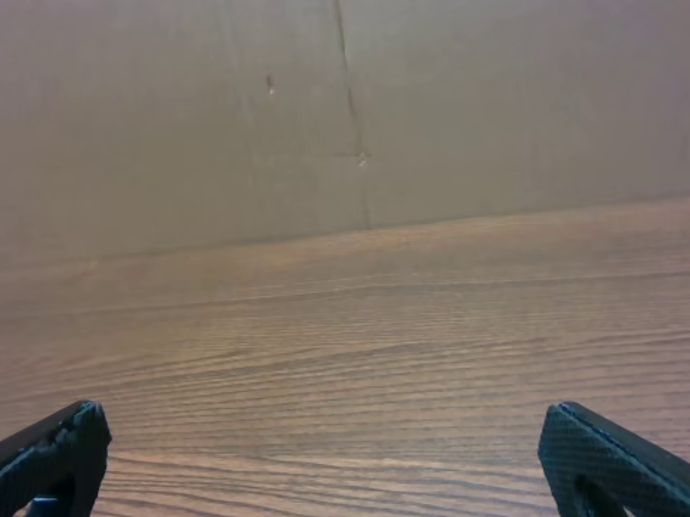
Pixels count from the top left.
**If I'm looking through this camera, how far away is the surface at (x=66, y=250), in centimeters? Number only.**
74.4

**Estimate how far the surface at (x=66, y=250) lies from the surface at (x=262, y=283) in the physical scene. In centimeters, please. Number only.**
40.4

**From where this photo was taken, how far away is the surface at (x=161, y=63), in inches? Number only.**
23.0

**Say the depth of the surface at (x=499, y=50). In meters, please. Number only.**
0.528

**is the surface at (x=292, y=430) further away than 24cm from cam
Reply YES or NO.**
YES

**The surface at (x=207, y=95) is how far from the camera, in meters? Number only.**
0.595

